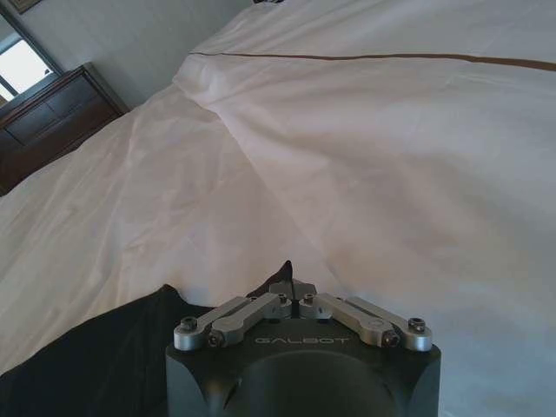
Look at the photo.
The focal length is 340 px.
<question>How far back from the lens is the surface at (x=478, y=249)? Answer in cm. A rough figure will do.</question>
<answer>17cm</answer>
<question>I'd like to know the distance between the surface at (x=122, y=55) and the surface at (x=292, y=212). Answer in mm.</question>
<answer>3277mm</answer>
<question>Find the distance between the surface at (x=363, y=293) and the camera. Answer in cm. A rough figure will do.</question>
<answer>21cm</answer>
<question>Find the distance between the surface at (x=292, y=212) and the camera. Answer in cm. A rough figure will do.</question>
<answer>30cm</answer>
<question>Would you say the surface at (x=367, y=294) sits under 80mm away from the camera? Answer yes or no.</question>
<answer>No</answer>
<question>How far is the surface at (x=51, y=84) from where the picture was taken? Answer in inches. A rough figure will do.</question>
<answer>99in</answer>
